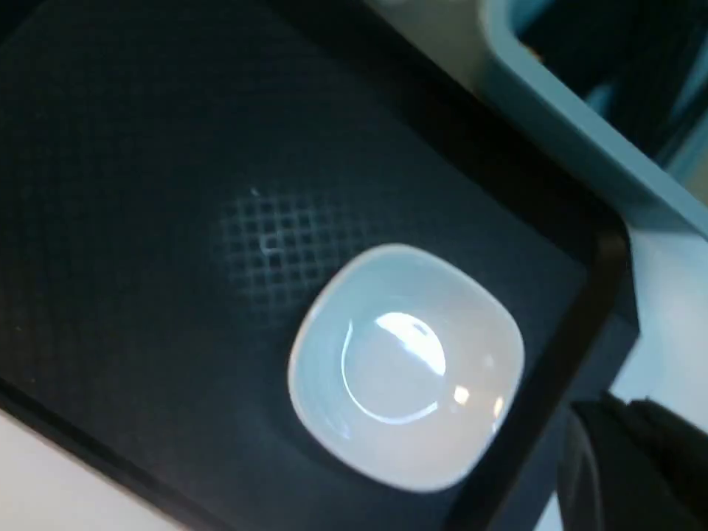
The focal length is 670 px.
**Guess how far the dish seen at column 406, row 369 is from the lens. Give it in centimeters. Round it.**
40 centimeters

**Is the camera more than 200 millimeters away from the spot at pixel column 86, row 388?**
yes

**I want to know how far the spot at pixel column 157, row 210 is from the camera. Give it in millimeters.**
385 millimeters

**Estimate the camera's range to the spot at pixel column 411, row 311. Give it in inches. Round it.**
16 inches

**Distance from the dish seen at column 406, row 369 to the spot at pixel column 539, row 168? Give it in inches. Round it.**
6 inches

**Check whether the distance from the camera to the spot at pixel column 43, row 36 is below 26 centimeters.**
no

